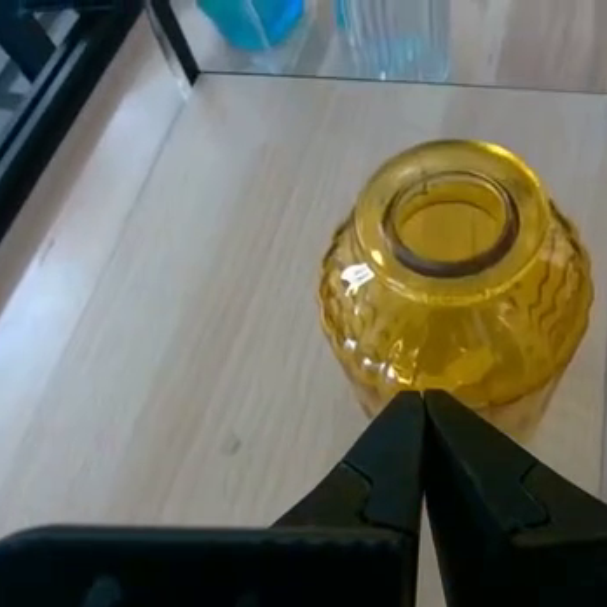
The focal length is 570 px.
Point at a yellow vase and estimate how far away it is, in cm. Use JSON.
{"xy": [454, 293], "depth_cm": 11.2}
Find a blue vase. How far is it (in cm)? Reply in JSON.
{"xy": [260, 28], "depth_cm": 33.0}
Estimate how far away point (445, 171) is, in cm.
12.3
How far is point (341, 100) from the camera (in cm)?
25.5
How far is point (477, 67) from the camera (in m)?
0.317
